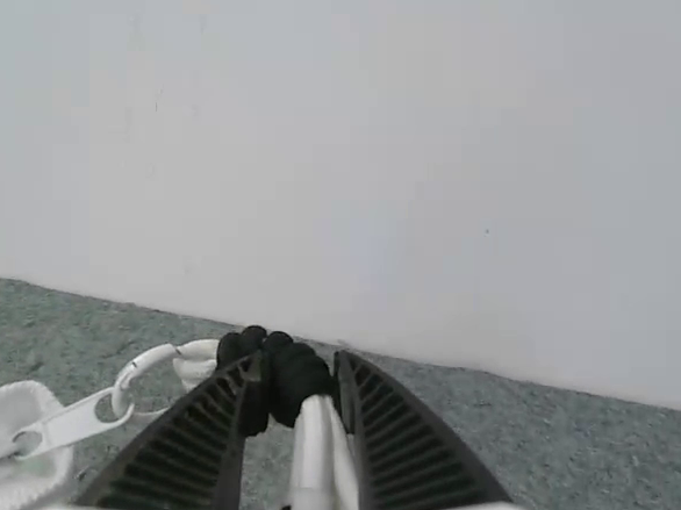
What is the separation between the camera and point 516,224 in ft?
1.22

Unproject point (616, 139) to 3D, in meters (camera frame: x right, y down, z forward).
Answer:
(0.177, -0.074, 0.337)

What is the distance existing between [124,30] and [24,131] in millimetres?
125

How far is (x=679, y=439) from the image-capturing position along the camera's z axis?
0.41 metres

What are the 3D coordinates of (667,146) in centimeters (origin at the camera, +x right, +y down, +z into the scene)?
(21.0, -6.9, 33.6)

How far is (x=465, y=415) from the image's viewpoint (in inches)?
15.85

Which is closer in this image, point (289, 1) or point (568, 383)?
point (289, 1)

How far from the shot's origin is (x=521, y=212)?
1.202 feet

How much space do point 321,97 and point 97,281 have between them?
0.877 feet

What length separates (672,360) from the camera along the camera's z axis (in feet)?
1.38

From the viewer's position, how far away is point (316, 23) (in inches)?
12.68

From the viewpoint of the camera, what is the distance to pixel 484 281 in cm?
40.2

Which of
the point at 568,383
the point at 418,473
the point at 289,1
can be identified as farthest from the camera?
the point at 568,383

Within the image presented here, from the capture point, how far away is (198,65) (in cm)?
34.7

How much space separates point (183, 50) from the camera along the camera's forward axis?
34.2cm

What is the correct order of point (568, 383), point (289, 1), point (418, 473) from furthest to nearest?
point (568, 383) > point (289, 1) > point (418, 473)

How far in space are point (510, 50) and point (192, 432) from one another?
29.8cm

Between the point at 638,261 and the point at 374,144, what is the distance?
210 millimetres

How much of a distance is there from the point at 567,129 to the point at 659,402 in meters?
0.26

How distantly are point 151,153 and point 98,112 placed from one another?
0.04m

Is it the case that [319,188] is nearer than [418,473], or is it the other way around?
[418,473]

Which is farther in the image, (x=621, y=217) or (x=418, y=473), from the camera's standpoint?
(x=621, y=217)

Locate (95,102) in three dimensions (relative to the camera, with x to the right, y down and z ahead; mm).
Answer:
(-173, -108, 373)
